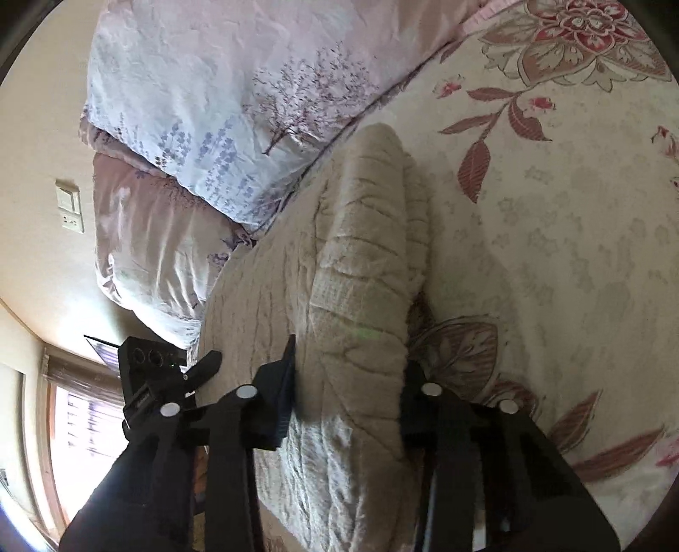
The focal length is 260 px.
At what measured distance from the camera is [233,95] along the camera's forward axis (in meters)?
0.182

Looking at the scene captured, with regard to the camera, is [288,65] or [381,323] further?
[288,65]

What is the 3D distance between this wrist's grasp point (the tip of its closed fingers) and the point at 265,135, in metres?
0.213

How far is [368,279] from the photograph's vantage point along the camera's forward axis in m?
0.084

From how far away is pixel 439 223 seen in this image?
0.356 feet

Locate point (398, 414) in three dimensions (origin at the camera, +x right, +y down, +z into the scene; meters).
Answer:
(0.018, 0.042, 0.070)

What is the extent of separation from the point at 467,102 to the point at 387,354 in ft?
0.476

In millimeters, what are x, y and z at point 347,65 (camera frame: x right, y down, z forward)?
(8, -174, 162)

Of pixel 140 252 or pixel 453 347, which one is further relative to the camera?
pixel 140 252

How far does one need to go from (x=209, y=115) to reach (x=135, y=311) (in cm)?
52.0

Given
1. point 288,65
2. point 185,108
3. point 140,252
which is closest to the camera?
point 288,65

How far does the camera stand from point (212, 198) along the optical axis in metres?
0.302

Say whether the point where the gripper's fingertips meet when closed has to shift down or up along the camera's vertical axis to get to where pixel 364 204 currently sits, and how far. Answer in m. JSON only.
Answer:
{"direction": "up", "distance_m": 0.063}

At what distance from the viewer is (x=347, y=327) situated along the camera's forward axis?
8.0 cm

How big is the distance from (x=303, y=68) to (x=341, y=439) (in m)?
0.243

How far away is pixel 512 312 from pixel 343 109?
22.1 centimetres

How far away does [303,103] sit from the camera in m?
0.197

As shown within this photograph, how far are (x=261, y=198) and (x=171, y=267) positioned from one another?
21.8 centimetres

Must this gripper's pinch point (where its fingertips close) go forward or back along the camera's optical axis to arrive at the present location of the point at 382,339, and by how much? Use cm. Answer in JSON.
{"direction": "back", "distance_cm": 5.0}

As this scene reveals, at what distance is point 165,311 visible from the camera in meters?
0.441

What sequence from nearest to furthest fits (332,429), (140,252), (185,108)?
(332,429) → (185,108) → (140,252)

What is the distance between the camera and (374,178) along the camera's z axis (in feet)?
0.327

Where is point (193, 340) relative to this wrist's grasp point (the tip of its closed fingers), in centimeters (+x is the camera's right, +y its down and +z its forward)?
(-36.4, 12.4, 44.2)

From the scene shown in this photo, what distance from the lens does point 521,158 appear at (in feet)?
0.262

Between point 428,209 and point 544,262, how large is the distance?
2.47 inches

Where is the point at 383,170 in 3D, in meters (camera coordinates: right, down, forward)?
(0.020, -0.045, 0.102)
